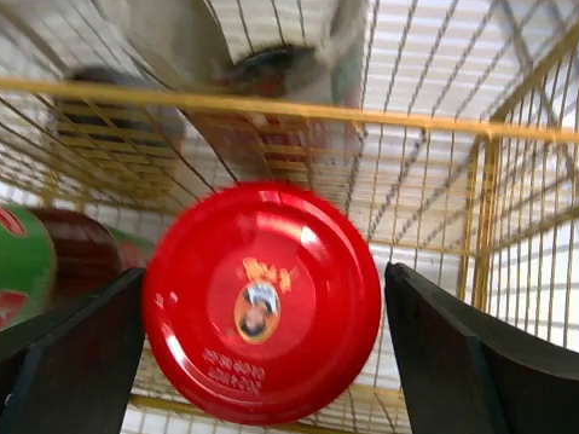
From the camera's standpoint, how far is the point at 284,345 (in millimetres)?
127

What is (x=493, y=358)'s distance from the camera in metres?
0.077

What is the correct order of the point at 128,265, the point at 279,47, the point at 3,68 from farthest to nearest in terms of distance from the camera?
the point at 3,68
the point at 128,265
the point at 279,47

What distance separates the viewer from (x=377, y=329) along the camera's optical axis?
0.130 metres

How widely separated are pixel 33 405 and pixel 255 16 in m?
0.094

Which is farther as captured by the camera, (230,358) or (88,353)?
(230,358)

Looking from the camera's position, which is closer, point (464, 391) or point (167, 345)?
point (464, 391)

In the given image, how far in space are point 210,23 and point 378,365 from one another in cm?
22.3

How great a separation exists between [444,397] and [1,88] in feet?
0.409

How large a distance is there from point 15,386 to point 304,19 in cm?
9.7

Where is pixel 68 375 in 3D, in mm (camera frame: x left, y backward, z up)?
(44, -94, -31)

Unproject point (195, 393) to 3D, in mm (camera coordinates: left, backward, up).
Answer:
(25, -128, -47)

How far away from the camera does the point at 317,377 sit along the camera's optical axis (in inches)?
4.93

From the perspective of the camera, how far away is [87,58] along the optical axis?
1.114ft

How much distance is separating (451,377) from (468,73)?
26.7 cm

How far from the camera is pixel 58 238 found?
0.152 metres

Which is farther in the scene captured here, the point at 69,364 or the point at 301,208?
the point at 301,208

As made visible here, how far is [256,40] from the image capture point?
116 millimetres

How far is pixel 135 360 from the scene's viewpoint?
0.135 m

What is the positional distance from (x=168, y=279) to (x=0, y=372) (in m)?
0.061

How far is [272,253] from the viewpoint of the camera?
13.2cm

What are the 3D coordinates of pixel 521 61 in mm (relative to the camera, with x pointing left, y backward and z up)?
(-150, -309, 101)

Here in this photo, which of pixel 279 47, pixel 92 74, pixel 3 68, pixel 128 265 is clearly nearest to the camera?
pixel 279 47
